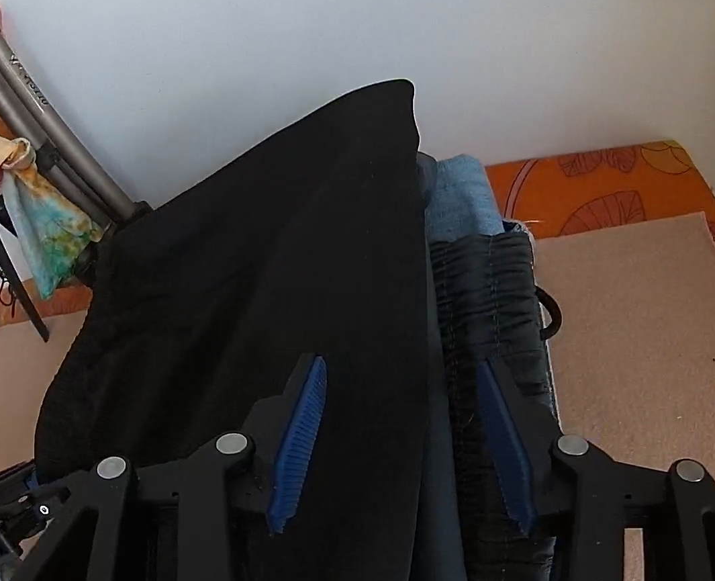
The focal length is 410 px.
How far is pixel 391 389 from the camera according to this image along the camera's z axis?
4.87 inches

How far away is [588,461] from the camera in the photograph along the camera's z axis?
0.218 ft

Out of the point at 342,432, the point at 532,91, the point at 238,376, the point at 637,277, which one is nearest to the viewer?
the point at 342,432

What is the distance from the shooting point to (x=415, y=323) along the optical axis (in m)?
0.131

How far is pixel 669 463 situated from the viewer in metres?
0.150

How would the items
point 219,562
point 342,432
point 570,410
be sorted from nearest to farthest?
point 219,562
point 342,432
point 570,410

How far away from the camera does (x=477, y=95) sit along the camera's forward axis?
0.814 feet

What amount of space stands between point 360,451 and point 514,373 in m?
0.054

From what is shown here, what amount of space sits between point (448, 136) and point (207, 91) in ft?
0.580

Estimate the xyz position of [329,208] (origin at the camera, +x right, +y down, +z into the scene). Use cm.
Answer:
(-1.2, -3.3, 16.6)

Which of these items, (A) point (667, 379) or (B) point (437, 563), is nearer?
(B) point (437, 563)

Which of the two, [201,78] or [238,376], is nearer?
[238,376]

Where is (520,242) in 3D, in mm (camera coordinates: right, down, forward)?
(62, -18, 150)

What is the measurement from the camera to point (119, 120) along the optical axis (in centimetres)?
27.2

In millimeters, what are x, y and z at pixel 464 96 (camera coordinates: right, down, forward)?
(70, -129, 250)

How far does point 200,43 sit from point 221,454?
0.832 ft

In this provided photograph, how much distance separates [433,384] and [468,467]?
0.030 meters

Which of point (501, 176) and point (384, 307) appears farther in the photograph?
point (501, 176)

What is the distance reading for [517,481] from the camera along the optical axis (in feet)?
0.240

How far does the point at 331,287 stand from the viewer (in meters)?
0.151

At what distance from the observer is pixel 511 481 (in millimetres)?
76

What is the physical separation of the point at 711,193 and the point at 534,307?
22.9 centimetres

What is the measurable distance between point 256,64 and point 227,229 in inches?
4.61
